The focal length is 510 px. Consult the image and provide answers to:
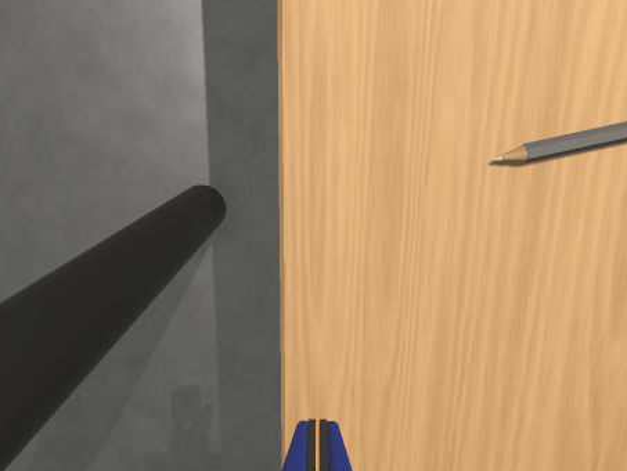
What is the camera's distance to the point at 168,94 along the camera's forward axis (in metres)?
0.93

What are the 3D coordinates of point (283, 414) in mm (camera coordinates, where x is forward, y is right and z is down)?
(232, -14, 82)

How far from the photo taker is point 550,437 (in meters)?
0.23

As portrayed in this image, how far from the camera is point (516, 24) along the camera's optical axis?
189 mm

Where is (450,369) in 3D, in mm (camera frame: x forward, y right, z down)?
(224, 61, 59)

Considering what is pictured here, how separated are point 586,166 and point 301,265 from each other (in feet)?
0.40

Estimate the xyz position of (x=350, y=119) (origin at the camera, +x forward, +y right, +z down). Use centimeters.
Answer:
(19.9, 1.5, -4.5)

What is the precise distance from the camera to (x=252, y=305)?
3.357 feet

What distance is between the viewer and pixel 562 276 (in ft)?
0.70

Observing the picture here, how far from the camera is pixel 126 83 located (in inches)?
36.39

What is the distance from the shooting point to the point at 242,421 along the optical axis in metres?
1.09

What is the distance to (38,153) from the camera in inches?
37.71

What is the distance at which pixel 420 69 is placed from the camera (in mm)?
194
